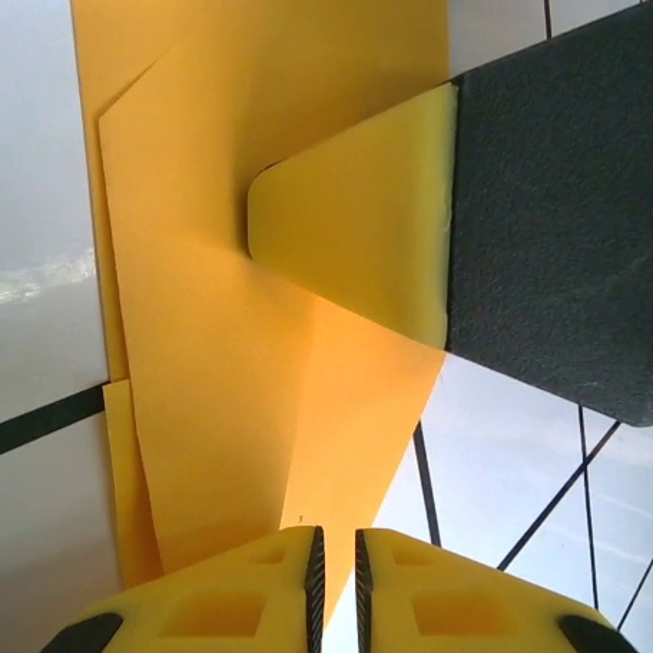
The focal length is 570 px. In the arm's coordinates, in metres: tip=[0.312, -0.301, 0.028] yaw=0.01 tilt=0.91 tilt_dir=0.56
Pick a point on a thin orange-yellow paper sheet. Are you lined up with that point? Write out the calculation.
Thin orange-yellow paper sheet: pixel (264, 383)
Spot straight below the gripper: (264, 525)
Gap right in the picture ≈ -0.001 m
Gap up in the picture ≈ 0.027 m
Picture right, in the arm's axes = (cos(yaw), sin(yaw)) = (cos(0.01), sin(0.01)) = (1.000, 0.010)
Picture up, in the arm's axes = (-sin(yaw), cos(yaw)) = (-0.010, 1.000)
Move = gap right × picture right + gap up × picture up = -0.001 × (1.000, 0.010) + 0.027 × (-0.010, 1.000) = (-0.001, 0.027) m
Goal = tip + move = (0.312, -0.301) + (-0.001, 0.027) = (0.311, -0.274) m
Distance to move = √((-0.001)² + 0.027²) = 0.027 m
Lined up (within 0.02 m)? 0.027 ≥ 0.02, so no
